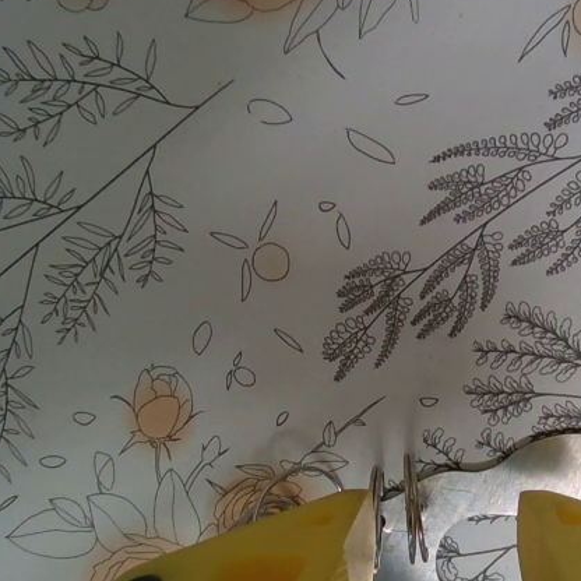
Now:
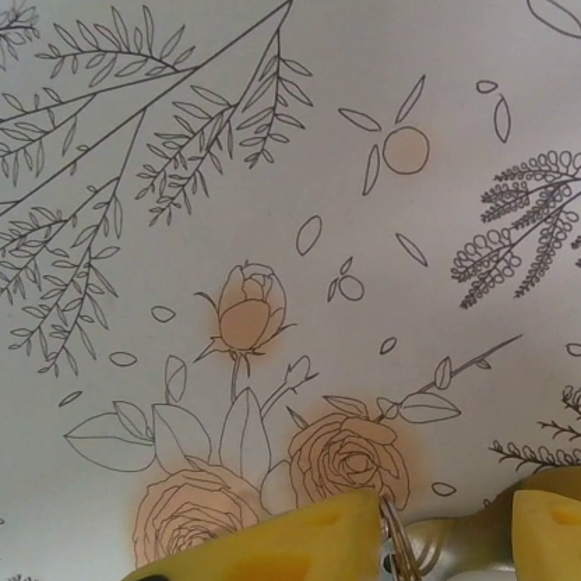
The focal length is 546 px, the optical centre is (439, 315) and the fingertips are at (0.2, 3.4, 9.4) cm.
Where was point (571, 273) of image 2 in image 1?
[414, 344]
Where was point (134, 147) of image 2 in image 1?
[33, 278]
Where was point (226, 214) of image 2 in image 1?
[127, 328]
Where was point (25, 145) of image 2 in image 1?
out of view
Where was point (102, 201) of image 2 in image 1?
[10, 328]
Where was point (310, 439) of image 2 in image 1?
[231, 502]
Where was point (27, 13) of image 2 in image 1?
out of view
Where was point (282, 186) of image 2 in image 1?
[173, 300]
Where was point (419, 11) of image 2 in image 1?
[264, 150]
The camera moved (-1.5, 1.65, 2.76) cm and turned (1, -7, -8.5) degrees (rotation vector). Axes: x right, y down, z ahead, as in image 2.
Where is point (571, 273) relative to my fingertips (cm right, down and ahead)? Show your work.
Same point in image 1: (414, 344)
Lens distortion: small
With the camera's turn undone = (414, 344) rotated by (-1, 7, 8.5) degrees = (476, 355)
Disparity in x = 476 - 571 = -95 px
Pixels from centre = 476 - 439 = 37 px
Depth = (focal length * move right - pixels from centre * move ahead) / disparity = (546 * (-1.5) - 37 * 2.76) / (-95) = (-819 - 102.12) / (-95) = -921.12 / (-95) = 9.7 cm
Right of the camera = (x - centre x) * depth / focal length = (571 - 439) * 9.7 / 546 = 2.3 cm
Down from the camera = (y - centre y) * depth / focal length = (273 - 315) * 9.7 / 546 = -0.7 cm
From the fingertips = (right, down, depth) - fingertips = (2.3, -0.7, 9.7) - (0.2, 3.4, 9.4) = (2.1, -4.1, 0.3) cm
Between the fingers? no
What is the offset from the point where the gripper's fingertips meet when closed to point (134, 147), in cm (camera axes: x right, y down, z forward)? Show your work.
Same point in image 1: (33, 278)
Lens distortion: small
With the camera's turn undone = (33, 278) rotated by (-1, 7, 8.5) degrees = (137, 240)
Disparity in y = 240 - 147 = 93 px
Pixels from centre = 240 - 315 = -75 px
Depth = (focal length * move down - pixels from centre * move ahead) / disparity = (546 * 1.65 - (-75) * 2.76) / 93 = (900.9 - (-207)) / 93 = 1107.9 / 93 = 11.9 cm
Right of the camera = (x - centre x) * depth / focal length = (134 - 439) * 11.9 / 546 = -6.6 cm
Down from the camera = (y - centre y) * depth / focal length = (147 - 315) * 11.9 / 546 = -3.7 cm
From the fingertips = (right, down, depth) - fingertips = (-6.6, -3.7, 11.9) - (0.2, 3.4, 9.4) = (-6.8, -7.1, 2.5) cm
Between the fingers? no
